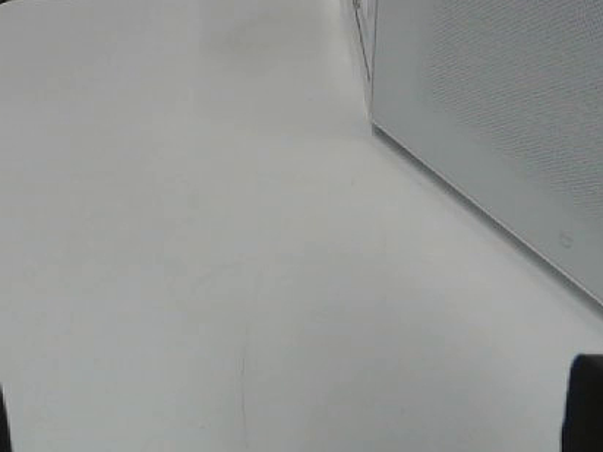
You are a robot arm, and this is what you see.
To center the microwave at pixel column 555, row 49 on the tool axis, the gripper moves 13.7 centimeters to the right and 2.6 centimeters up.
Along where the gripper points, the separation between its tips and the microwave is 25.2 centimeters.
